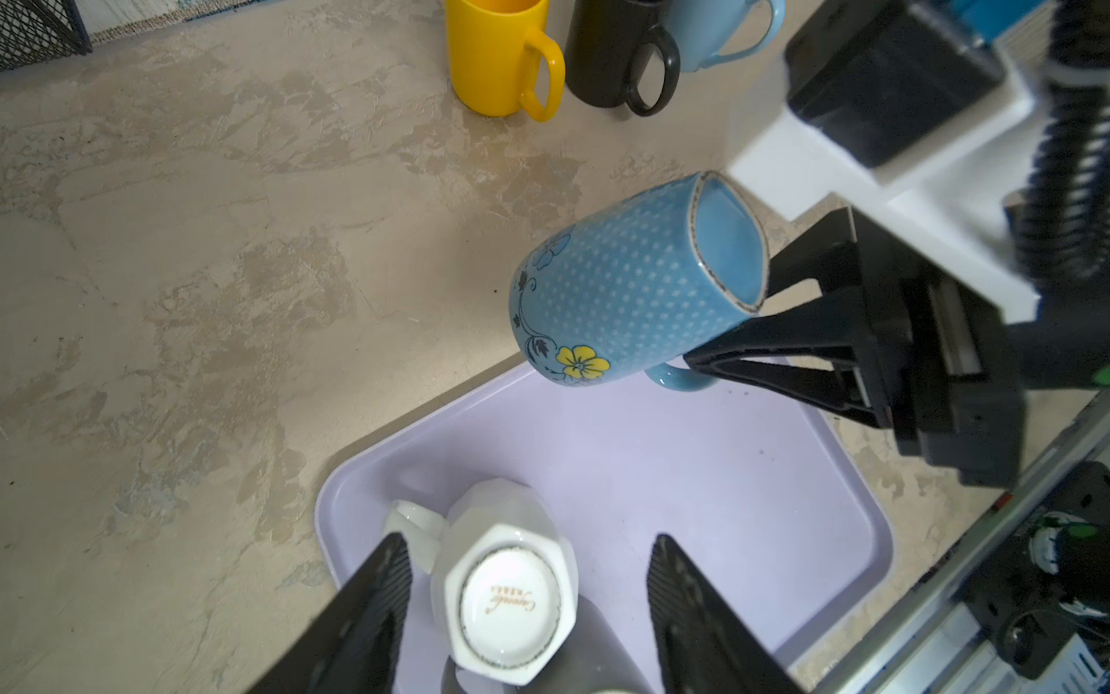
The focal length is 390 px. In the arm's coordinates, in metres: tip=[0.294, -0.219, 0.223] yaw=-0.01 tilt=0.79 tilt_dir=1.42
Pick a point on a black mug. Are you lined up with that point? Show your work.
Black mug: pixel (618, 30)
Going straight down, the gripper lands at: (509, 515)
Gap right in the picture ~ 0.084 m
Gap up in the picture ~ 0.334 m
Picture right, in the arm's axes = (cos(yaw), sin(yaw)) = (cos(-0.01), sin(-0.01)) = (1.000, -0.010)
Picture up, in the arm's axes = (-sin(yaw), cos(yaw)) = (0.010, 1.000)
Move = gap right * picture right + gap up * picture up = 0.084 * (1.000, -0.010) + 0.334 * (0.010, 1.000) = (0.087, 0.333) m
Target = tip + move = (0.294, -0.219) + (0.087, 0.333) = (0.381, 0.114) m
Distance to move = sqrt(0.087**2 + 0.333**2) = 0.344 m
Lined up (within 0.02 m)? 0.344 >= 0.02, so no
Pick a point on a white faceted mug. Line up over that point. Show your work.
White faceted mug: pixel (495, 555)
Going straight down, the gripper lands at: (509, 515)
Gap right in the picture ~ -0.007 m
Gap up in the picture ~ -0.015 m
Picture right, in the arm's axes = (cos(yaw), sin(yaw)) = (cos(-0.01), sin(-0.01)) = (1.000, -0.010)
Picture up, in the arm's axes = (-sin(yaw), cos(yaw)) = (0.010, 1.000)
Move = gap right * picture right + gap up * picture up = -0.007 * (1.000, -0.010) + (-0.015) * (0.010, 1.000) = (-0.007, -0.015) m
Target = tip + move = (0.294, -0.219) + (-0.007, -0.015) = (0.287, -0.234) m
Distance to move = sqrt((-0.007)**2 + (-0.015)**2) = 0.017 m
Lined up to begin with (within 0.02 m)? 0.017 < 0.02, so yes
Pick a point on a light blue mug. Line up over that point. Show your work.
Light blue mug: pixel (649, 278)
Going straight down, the gripper lands at: (509, 515)
Gap right in the picture ~ 0.041 m
Gap up in the picture ~ 0.077 m
Picture right, in the arm's axes = (cos(yaw), sin(yaw)) = (cos(-0.01), sin(-0.01)) = (1.000, -0.010)
Picture up, in the arm's axes = (-sin(yaw), cos(yaw)) = (0.010, 1.000)
Move = gap right * picture right + gap up * picture up = 0.041 * (1.000, -0.010) + 0.077 * (0.010, 1.000) = (0.042, 0.077) m
Target = tip + move = (0.294, -0.219) + (0.042, 0.077) = (0.336, -0.142) m
Distance to move = sqrt(0.042**2 + 0.077**2) = 0.088 m
Lined up to begin with (within 0.02 m)? 0.088 >= 0.02, so no
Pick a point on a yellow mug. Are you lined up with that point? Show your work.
Yellow mug: pixel (499, 41)
Going straight down, the gripper lands at: (509, 515)
Gap right in the picture ~ -0.012 m
Gap up in the picture ~ 0.303 m
Picture right, in the arm's axes = (cos(yaw), sin(yaw)) = (cos(-0.01), sin(-0.01)) = (1.000, -0.010)
Picture up, in the arm's axes = (-sin(yaw), cos(yaw)) = (0.010, 1.000)
Move = gap right * picture right + gap up * picture up = -0.012 * (1.000, -0.010) + 0.303 * (0.010, 1.000) = (-0.009, 0.303) m
Target = tip + move = (0.294, -0.219) + (-0.009, 0.303) = (0.285, 0.084) m
Distance to move = sqrt((-0.009)**2 + 0.303**2) = 0.303 m
Lined up (within 0.02 m)? 0.303 >= 0.02, so no
